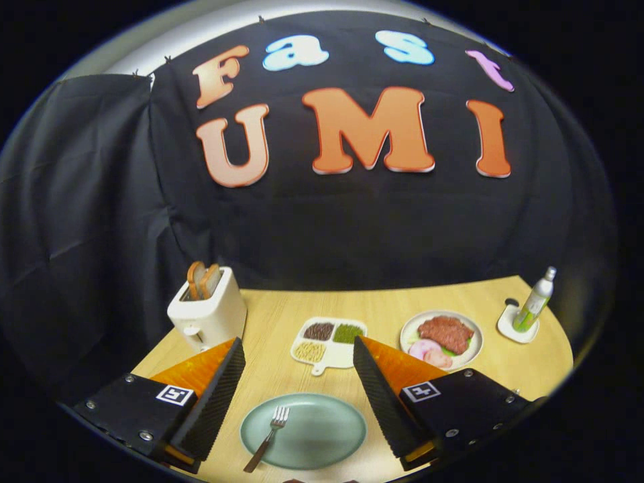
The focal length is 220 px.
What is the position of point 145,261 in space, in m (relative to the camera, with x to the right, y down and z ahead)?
(-0.740, 0.089, 0.709)

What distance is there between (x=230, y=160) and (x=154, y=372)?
759mm

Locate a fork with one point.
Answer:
(269, 438)

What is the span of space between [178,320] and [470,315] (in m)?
0.671

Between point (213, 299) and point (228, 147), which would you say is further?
point (228, 147)

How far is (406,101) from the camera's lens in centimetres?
46.6

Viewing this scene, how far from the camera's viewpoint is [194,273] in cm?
40.4

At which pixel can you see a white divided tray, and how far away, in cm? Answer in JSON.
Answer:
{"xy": [334, 355], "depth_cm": 40.0}

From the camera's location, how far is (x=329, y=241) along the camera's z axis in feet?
2.350

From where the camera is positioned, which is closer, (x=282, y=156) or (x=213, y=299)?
(x=213, y=299)

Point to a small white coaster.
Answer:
[510,330]

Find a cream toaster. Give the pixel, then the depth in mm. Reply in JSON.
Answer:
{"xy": [205, 315], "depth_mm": 339}

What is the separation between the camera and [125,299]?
63.5 cm

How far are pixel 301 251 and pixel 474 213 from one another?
0.610 meters

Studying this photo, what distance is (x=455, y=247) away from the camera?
635mm

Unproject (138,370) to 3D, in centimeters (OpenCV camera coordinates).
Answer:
(-44.1, 36.7, 29.6)

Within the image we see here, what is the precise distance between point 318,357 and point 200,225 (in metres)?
0.733

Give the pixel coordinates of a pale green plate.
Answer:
[327,432]

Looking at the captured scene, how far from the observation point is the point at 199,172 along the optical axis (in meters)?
0.687

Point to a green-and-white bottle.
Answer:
(535,301)

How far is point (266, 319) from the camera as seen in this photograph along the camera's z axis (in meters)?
0.540

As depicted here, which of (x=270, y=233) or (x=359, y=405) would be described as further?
(x=270, y=233)

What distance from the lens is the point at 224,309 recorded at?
39.3cm
